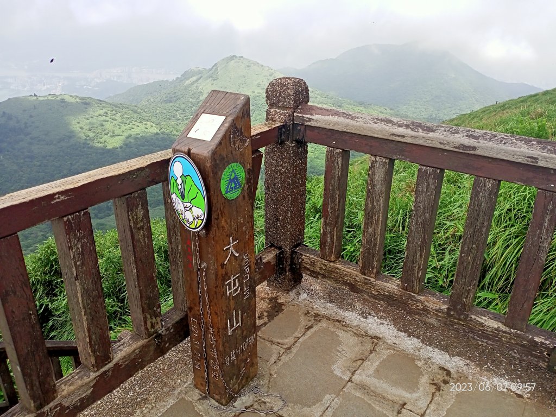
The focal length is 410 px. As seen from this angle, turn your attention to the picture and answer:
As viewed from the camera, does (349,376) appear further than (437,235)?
No

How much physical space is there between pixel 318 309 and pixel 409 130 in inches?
49.3

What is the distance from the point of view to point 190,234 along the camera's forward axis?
1681mm

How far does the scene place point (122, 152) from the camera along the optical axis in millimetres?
49688

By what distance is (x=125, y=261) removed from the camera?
186cm

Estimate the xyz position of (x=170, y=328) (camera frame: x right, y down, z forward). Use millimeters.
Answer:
(-548, 615, 2102)

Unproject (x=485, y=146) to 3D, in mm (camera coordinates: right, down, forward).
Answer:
(939, -279, 1859)

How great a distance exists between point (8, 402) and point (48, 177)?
45379 mm

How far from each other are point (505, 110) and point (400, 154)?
1512 centimetres

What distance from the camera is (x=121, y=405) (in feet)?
6.31

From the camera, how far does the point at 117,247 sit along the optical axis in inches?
331

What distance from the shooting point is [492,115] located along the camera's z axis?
14477mm

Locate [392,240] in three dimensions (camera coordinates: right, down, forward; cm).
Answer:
(102, 28, 366)

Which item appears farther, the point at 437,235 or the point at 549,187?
the point at 437,235

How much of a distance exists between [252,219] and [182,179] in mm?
375

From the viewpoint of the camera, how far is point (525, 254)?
1956 mm

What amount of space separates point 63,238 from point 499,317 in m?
2.12

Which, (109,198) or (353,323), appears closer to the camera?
(109,198)

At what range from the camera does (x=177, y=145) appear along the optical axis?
1559mm

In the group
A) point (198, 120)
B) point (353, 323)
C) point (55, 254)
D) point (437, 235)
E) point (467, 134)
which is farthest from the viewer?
point (55, 254)

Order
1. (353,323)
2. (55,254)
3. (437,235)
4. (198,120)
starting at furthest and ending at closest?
(55,254), (437,235), (353,323), (198,120)

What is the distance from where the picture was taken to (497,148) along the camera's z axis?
6.01 ft

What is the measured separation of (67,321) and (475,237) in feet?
22.4
